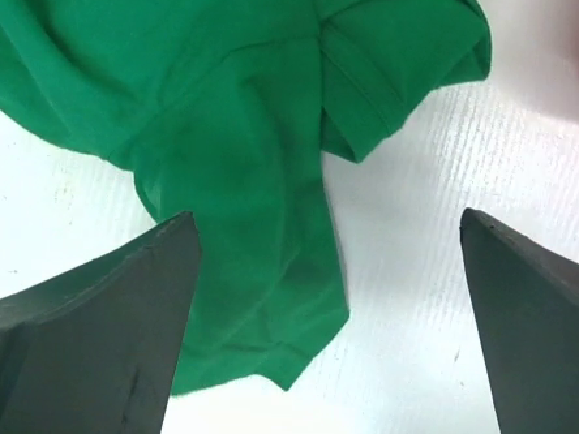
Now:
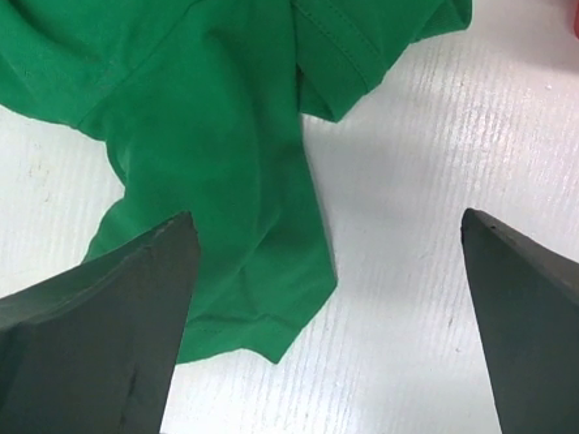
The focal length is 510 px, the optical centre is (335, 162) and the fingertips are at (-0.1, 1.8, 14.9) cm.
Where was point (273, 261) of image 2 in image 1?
[290, 293]
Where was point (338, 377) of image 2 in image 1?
[345, 405]
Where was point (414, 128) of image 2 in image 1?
[429, 170]
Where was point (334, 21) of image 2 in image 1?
[360, 68]
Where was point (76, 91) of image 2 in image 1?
[108, 125]
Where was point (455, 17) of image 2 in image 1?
[475, 68]
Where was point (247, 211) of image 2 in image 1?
[270, 247]
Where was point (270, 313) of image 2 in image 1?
[284, 341]
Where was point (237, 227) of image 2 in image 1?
[260, 262]
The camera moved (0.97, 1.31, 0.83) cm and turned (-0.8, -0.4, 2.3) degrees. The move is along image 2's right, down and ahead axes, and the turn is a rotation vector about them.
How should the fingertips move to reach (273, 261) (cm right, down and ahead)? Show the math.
Match in image 1: (290, 293)
Lens distortion: small
With the camera's turn undone = (290, 293) rotated by (0.8, 0.4, -2.3) degrees = (299, 287)
Shift in x = 299 - 273 = 26 px
Pixels from centre = 299 - 335 = -36 px
Depth = (focal length · move right - pixels from centre · move ahead) / shift = (510 · 0.97 - (-36) · 0.83) / 26 = (494.7 - (-29.88)) / 26 = 524.58 / 26 = 20.2 cm
Right of the camera = (x - centre x) · depth / focal length = (273 - 335) · 20.2 / 510 = -2.5 cm
Down from the camera = (y - centre y) · depth / focal length = (261 - 162) · 20.2 / 510 = 3.9 cm
Offset = (right, down, depth) - fingertips = (-2.5, 3.9, 20.2) - (-0.1, 1.8, 14.9) = (-2.4, 2.1, 5.3) cm
Would the fingertips close on that exact spot? no
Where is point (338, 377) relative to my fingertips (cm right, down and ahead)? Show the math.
Match in image 1: (345, 405)
Lens distortion: small
With the camera's turn undone = (345, 405) rotated by (0.8, 0.4, -2.3) degrees = (358, 396)
Shift in x = 358 - 338 = 20 px
Pixels from centre = 358 - 335 = 23 px
Depth = (focal length · move right - pixels from centre · move ahead) / shift = (510 · 0.97 - 23 · 0.83) / 20 = (494.7 - 19.09) / 20 = 475.61 / 20 = 23.8 cm
Right of the camera = (x - centre x) · depth / focal length = (338 - 335) · 23.8 / 510 = 0.1 cm
Down from the camera = (y - centre y) · depth / focal length = (377 - 162) · 23.8 / 510 = 10.0 cm
Offset = (right, down, depth) - fingertips = (0.1, 10.0, 23.8) - (-0.1, 1.8, 14.9) = (0.2, 8.2, 8.9) cm
Would the fingertips close on that exact spot? no
